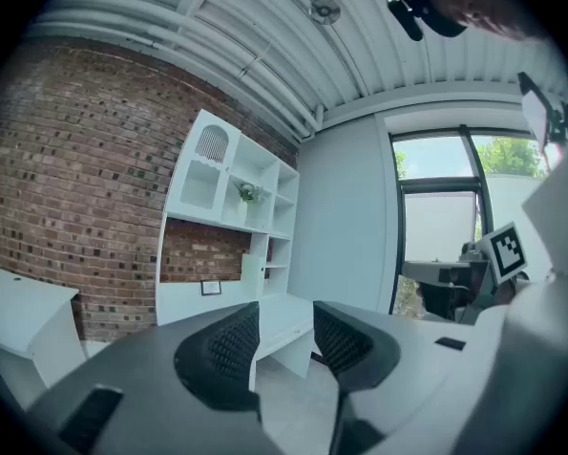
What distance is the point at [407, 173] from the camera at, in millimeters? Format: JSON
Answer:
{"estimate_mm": 1223}
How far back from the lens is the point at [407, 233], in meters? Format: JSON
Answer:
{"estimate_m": 1.177}
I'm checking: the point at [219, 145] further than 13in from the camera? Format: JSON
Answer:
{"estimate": true}
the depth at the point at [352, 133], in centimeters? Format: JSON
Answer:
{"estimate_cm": 142.2}
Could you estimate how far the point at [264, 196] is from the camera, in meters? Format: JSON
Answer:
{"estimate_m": 1.204}
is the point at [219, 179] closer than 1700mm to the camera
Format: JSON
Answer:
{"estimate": true}
